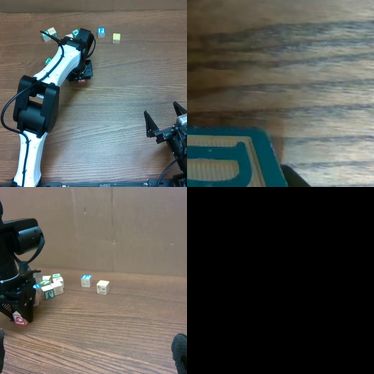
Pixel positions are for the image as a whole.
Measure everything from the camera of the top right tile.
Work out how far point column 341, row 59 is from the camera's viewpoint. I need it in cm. 9.4
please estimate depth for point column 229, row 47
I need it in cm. 8.6
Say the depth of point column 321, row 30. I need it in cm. 8.9
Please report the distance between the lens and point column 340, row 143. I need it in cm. 10.5
